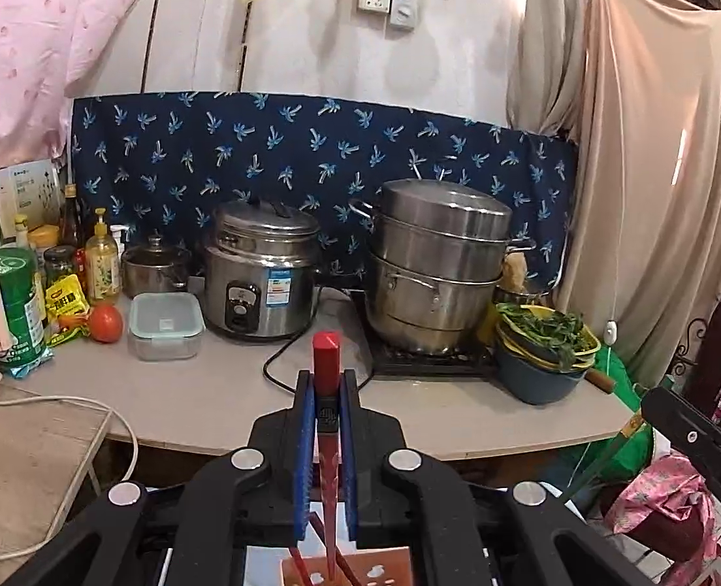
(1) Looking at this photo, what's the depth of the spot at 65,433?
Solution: Approx. 422 millimetres.
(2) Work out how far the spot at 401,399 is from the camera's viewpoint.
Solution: Approx. 726 millimetres.
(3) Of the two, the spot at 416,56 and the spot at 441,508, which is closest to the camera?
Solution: The spot at 441,508.
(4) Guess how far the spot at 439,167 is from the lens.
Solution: Approx. 1024 millimetres.
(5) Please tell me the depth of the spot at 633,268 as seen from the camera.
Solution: Approx. 1059 millimetres.
